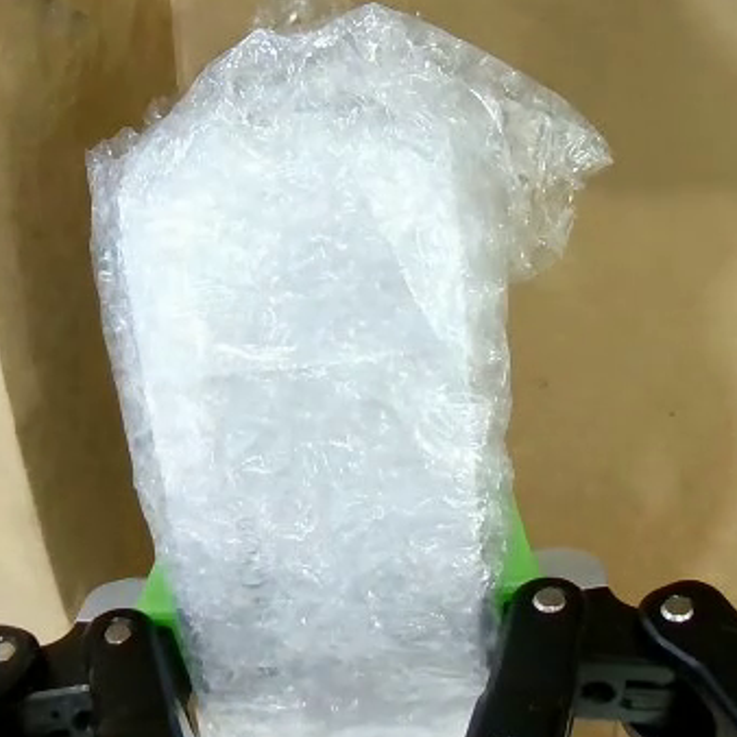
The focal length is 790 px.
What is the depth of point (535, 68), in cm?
17.6
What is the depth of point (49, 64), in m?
0.14
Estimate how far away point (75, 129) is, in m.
0.15
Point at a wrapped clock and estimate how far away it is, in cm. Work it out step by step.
Location: (306, 476)
Opposite edges: (107, 344), (504, 439)
Size in the image = √((504 - 107)² + (439 - 344)²) = 408 px
Actual size ≈ 5.5 cm
Distance = focal length · actual size / size in the image = 790 · 5.5 / 408 = 10.6 cm
